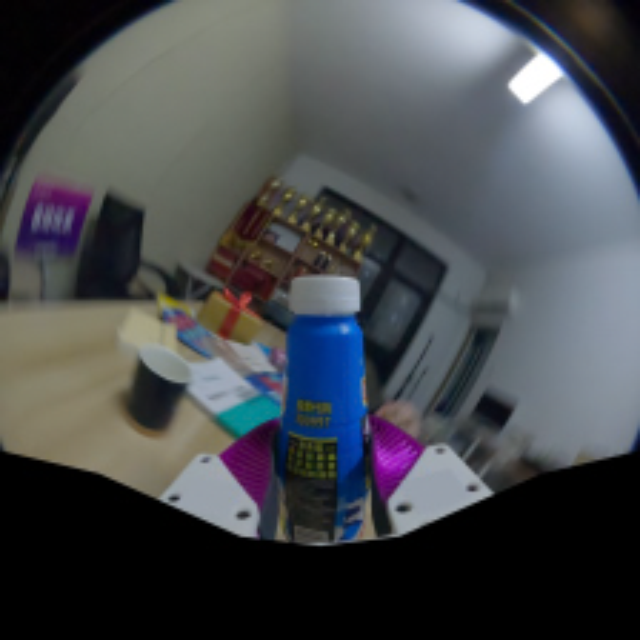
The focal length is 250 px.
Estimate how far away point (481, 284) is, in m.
3.647
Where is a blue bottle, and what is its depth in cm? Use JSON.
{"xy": [321, 467], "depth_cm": 9.4}
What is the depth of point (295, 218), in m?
3.218
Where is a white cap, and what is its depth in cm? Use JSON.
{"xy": [310, 295], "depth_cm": 10.0}
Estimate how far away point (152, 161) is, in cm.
119.2
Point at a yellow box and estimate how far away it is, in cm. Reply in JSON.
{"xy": [215, 315], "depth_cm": 77.9}
